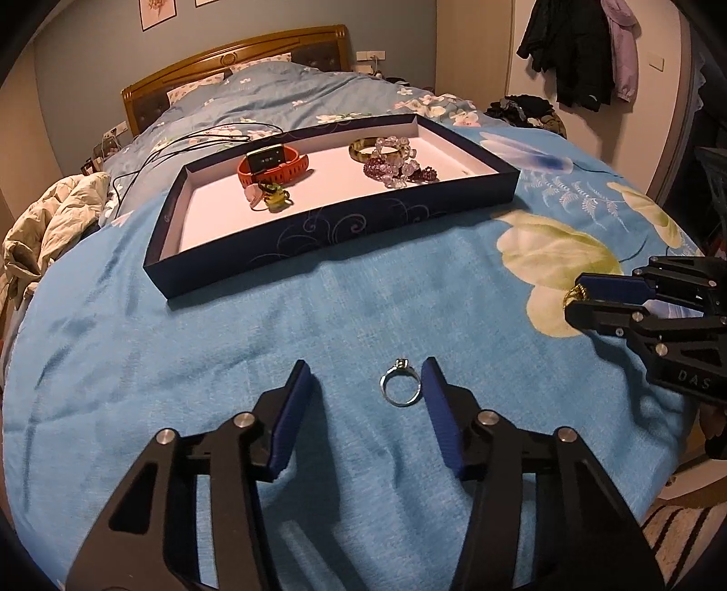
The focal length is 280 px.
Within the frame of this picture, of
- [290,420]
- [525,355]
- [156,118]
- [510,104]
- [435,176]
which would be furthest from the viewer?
[156,118]

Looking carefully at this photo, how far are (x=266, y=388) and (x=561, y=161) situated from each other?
0.439 m

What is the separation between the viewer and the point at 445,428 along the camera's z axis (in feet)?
0.269

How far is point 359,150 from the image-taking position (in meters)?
0.293

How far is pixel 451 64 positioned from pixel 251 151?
8.228ft

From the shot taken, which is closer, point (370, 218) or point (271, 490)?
point (271, 490)

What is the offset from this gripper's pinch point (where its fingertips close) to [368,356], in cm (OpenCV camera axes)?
(0.2, -0.4, 0.3)

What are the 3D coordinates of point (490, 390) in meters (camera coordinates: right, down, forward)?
(0.060, 0.046, 0.119)

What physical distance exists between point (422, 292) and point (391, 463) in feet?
0.310

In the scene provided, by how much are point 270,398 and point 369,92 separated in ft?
3.864

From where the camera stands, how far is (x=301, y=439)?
107 millimetres

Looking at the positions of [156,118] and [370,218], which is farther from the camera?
[156,118]

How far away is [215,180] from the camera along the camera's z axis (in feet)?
0.889

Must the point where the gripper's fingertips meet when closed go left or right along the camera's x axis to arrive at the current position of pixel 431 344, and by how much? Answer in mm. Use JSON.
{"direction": "right", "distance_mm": 34}

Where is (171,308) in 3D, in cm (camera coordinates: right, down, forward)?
(-13.0, 1.0, 15.5)

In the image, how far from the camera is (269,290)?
0.164m

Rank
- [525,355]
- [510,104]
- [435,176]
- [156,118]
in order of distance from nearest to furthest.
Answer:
[525,355]
[435,176]
[510,104]
[156,118]

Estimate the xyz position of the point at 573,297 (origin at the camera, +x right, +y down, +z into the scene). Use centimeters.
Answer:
(13.9, 0.2, 14.9)

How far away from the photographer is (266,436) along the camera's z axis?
0.070 meters

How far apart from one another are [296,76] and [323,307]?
1.848 meters

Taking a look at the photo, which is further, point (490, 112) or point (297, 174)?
point (490, 112)

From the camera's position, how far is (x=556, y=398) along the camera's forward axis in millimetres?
111

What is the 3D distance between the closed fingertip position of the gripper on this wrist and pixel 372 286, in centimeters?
5.1

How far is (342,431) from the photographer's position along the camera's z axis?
11.0cm

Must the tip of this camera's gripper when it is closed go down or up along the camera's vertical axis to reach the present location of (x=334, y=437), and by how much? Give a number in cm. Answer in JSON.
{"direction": "down", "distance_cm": 2.7}

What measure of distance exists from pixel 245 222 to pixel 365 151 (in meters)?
0.166

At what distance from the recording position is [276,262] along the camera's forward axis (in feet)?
0.586
